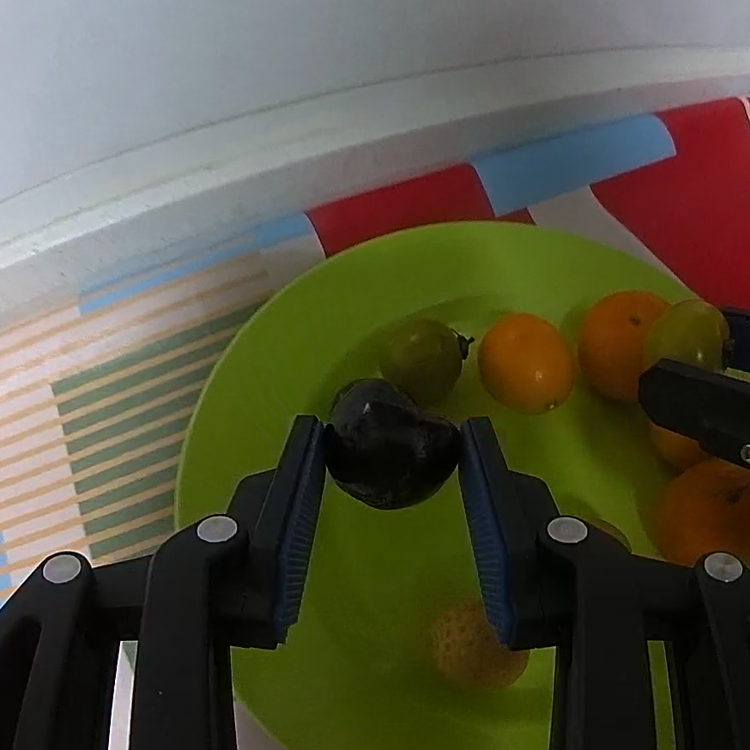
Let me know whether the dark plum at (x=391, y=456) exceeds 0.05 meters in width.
no
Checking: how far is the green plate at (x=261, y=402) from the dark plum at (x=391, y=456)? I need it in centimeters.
7.2 centimeters or so.
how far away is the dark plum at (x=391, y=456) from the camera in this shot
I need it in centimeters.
That's 10.6 centimeters.
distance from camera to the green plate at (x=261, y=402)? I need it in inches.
The camera is 6.4 inches from the green plate at (x=261, y=402).
